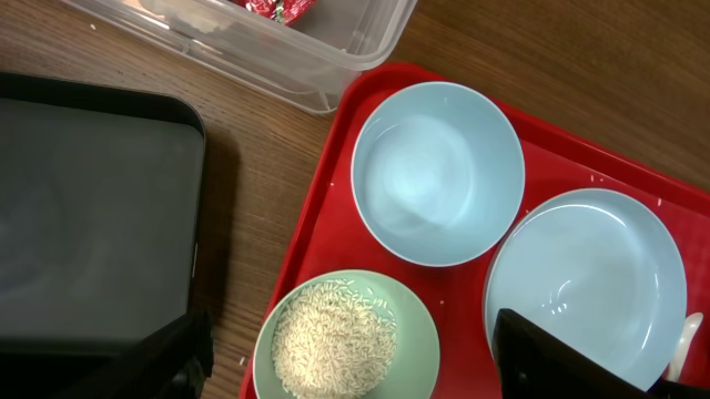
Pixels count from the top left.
Looking at this frame, how far are the fingertips from the red tray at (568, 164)? No need to be exact.
Answer:
Around 11 inches, I'd say.
Figure out the distance from the fingertips to the white-blue bowl at (437, 177). No need to be exact.
Answer:
Looks like 8 inches.
